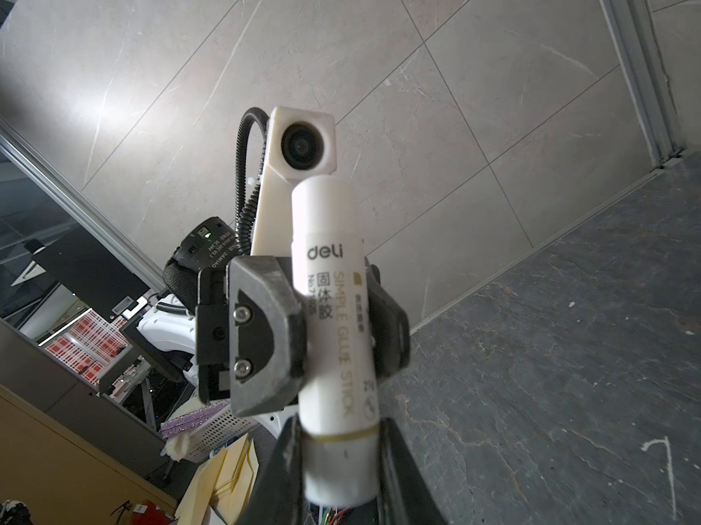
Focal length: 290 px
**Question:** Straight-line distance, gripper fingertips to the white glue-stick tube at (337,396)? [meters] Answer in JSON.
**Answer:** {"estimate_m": 0.021}

